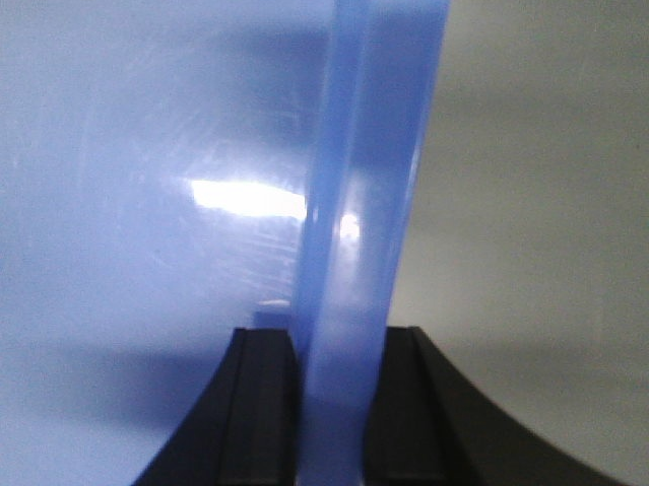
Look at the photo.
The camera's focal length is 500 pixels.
Of the spot at pixel x=113, y=226 and the spot at pixel x=270, y=442, the one with the larger depth is the spot at pixel x=113, y=226.
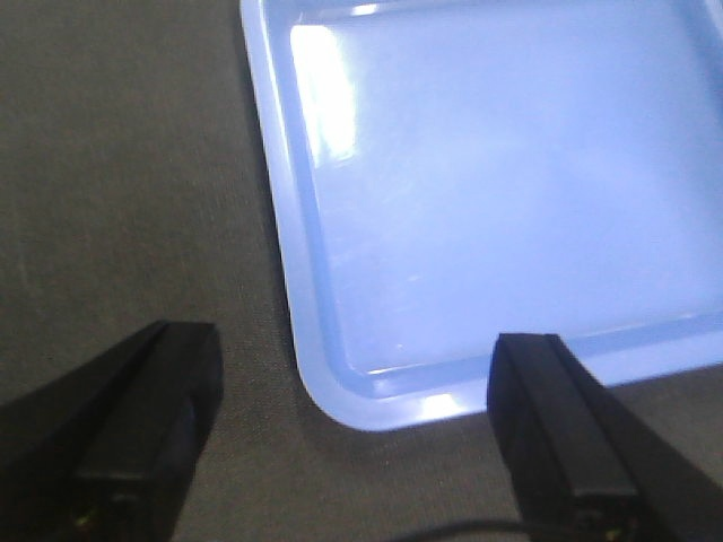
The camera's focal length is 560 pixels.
Of the spot at pixel x=551, y=445 and the spot at pixel x=260, y=394, the one with the larger depth is the spot at pixel x=260, y=394.
